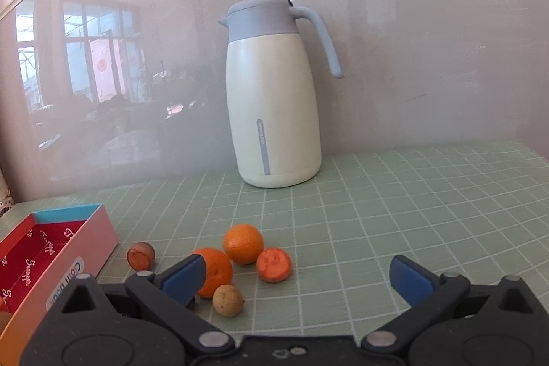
Input: Is the width of the cut orange chunk under 5.6 centimeters?
Output: Yes
Input: If the robot picked up the small tan fruit located at column 227, row 300 and set it down at the cream thermos jug, would the object move farther from the camera or closer to the camera?
Output: Farther
Input: Measured from the camera, is the cream thermos jug closer or farther than the cut orange chunk?
Output: Farther
Input: Image-space vertical direction needed to move the cut orange chunk onto the cream thermos jug: up or down?
Output: Up
Input: For the cream thermos jug to reach the small tan fruit located at column 227, row 300, which vertical direction in the image does it need to move?
Output: Down
